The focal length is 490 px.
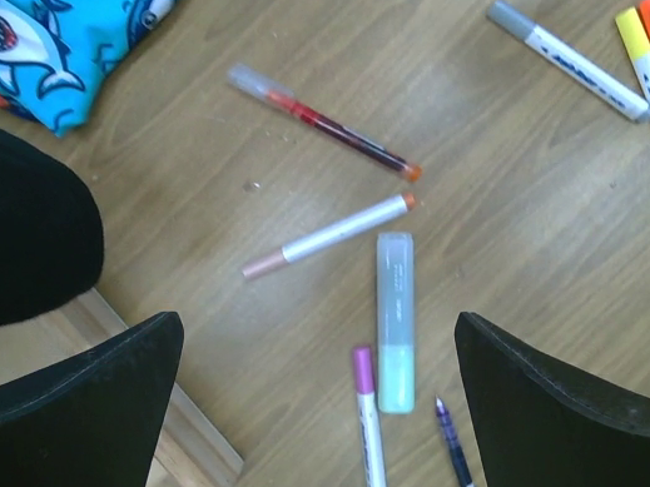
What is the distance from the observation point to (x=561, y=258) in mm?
320

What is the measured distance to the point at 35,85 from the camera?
0.31m

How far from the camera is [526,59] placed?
12.52 inches

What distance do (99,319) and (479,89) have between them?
0.29 meters

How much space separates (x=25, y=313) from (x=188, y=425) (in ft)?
0.49

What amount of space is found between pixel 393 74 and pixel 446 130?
0.167ft

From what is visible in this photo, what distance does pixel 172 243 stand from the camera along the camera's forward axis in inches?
13.42

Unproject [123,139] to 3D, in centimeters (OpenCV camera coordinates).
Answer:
(-13.8, -7.1, 34.1)

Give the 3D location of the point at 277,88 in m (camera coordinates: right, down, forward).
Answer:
(-0.031, -0.102, 0.327)

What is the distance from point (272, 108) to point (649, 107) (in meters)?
0.24

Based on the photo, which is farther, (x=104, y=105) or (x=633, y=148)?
(x=104, y=105)

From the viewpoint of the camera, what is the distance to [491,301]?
324mm

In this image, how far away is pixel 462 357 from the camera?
142 millimetres

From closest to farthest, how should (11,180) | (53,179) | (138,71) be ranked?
(11,180), (53,179), (138,71)

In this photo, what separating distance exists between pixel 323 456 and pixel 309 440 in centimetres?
1.5

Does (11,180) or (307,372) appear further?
(307,372)

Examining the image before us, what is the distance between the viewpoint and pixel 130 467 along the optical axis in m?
0.11

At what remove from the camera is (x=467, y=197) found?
12.74 inches

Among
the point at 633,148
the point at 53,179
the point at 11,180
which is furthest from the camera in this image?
the point at 633,148

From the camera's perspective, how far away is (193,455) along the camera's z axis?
0.30 meters

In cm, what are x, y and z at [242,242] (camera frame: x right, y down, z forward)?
(-5.6, -0.1, 33.7)

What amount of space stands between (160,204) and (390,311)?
172 mm
